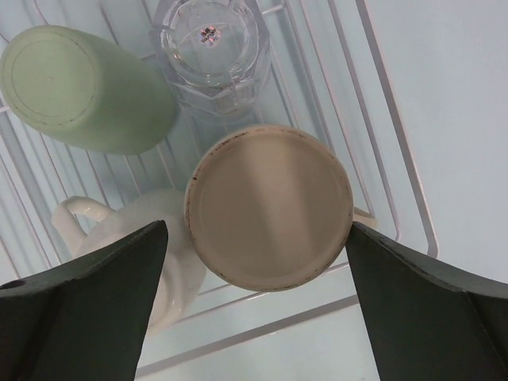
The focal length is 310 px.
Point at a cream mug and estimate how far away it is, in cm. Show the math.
Location: (271, 213)
Endpoints: (200, 257), (337, 159)
Apparent size = sqrt((337 - 200)^2 + (257 - 159)^2) = 168 px
Actual size ≈ 7.6 cm
Distance = focal length * actual size / apparent size = 310 * 7.6 / 168 = 14.0 cm
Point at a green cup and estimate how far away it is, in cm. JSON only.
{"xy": [71, 83], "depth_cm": 15.1}
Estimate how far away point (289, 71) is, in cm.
27.1
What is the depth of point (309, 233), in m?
0.143
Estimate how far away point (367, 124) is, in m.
0.277
